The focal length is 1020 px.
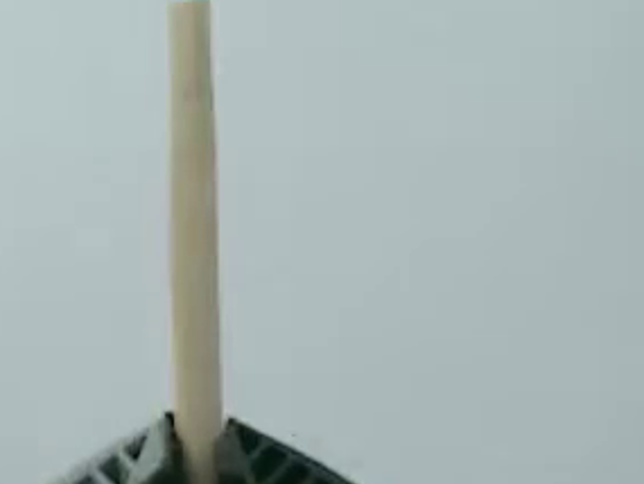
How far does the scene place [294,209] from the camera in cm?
49.2

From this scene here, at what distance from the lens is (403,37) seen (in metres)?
0.482

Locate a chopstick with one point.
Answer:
(193, 209)

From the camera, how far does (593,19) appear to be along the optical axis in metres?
0.464

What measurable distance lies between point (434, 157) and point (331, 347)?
102 millimetres

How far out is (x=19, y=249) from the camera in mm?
521

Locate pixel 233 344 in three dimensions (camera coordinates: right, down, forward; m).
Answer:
(-0.043, 0.051, 0.498)

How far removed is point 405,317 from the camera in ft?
1.575

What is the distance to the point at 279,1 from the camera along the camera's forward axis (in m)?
0.494

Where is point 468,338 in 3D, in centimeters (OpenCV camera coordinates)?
(6.8, 4.5, 47.4)

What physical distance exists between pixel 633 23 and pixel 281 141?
16.8 cm

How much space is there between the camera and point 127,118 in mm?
510

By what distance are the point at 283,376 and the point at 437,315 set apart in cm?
8.0

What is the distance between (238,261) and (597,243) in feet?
0.553

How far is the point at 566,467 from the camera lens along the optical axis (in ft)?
1.521
